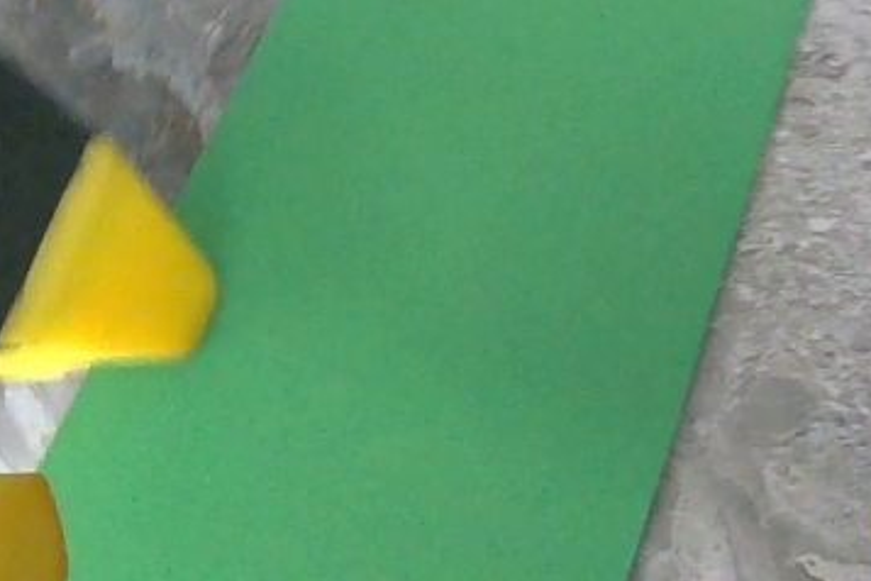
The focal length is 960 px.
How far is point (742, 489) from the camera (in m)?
0.16
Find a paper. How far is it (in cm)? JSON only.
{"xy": [489, 301], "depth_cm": 18.0}
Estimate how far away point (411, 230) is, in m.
0.19
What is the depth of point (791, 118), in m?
0.17
